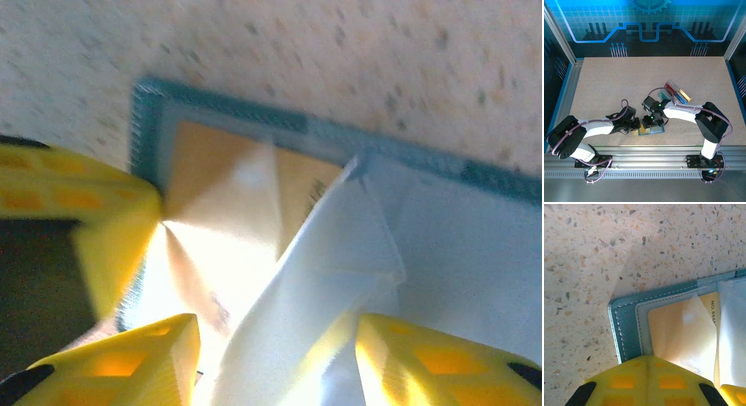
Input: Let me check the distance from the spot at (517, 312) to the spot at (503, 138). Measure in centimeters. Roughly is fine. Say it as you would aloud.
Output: five centimetres
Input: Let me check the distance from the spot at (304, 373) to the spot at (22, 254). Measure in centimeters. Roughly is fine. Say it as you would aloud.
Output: nine centimetres
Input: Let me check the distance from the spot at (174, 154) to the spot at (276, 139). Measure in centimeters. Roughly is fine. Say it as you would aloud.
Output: four centimetres
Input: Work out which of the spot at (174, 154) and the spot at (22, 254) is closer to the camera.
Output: the spot at (22, 254)
